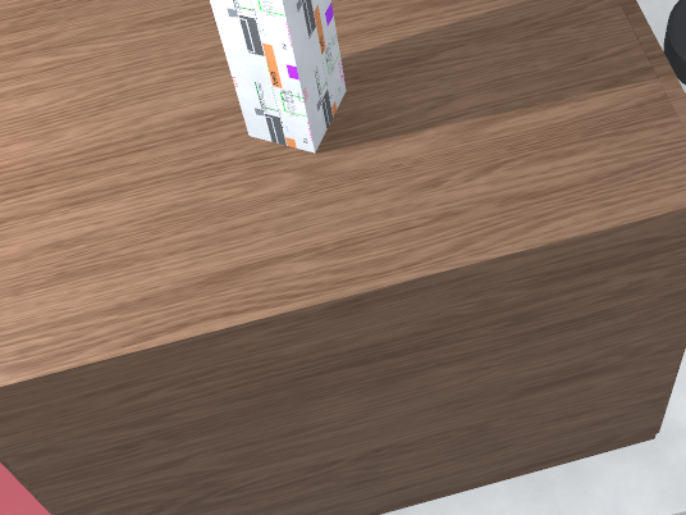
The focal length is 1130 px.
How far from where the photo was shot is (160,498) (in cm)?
71.6

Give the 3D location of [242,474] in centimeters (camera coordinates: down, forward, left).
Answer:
(13.6, 71.5, 6.3)

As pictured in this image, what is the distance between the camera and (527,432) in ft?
2.523

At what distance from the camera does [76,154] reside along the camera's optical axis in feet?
2.079

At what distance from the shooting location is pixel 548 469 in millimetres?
836

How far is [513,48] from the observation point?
0.641 meters

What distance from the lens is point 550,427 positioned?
77.1 centimetres

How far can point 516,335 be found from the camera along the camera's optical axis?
645 mm

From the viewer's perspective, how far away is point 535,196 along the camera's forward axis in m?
0.585

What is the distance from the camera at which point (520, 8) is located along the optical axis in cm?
65.6

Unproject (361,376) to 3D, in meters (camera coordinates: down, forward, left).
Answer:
(0.067, 0.642, -0.011)

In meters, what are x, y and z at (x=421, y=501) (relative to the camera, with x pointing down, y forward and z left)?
(0.178, 0.830, -0.058)
